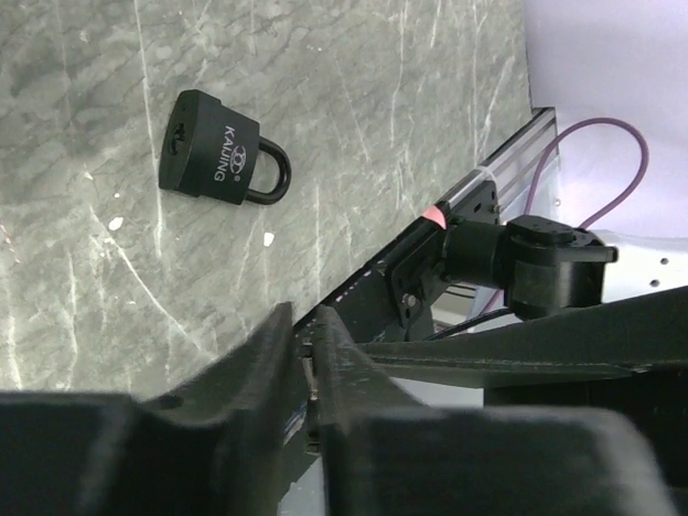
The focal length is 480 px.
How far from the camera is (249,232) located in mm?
322

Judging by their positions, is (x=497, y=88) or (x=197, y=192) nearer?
(x=197, y=192)

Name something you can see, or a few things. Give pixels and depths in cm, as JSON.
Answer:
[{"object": "padlock", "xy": [223, 161], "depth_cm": 26.8}]

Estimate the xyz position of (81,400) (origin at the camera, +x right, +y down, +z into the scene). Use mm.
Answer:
(-19, 11, 34)

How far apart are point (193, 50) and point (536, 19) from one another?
49.3 centimetres

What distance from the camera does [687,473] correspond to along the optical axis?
0.132 metres

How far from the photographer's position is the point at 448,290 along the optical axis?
0.518 meters

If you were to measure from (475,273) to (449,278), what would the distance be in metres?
0.035

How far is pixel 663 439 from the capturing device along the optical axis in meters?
0.138

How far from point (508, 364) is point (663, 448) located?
0.046 meters

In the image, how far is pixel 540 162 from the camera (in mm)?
628

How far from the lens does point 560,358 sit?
0.145 meters

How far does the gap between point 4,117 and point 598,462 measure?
261 mm

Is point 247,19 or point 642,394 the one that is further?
point 247,19

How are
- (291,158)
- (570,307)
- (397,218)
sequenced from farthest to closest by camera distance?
(397,218) → (570,307) → (291,158)

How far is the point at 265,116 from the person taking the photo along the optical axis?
1.036 feet

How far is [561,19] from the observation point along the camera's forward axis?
58.0 cm

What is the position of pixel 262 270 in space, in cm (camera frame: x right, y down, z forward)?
(-5.8, 0.9, 33.5)
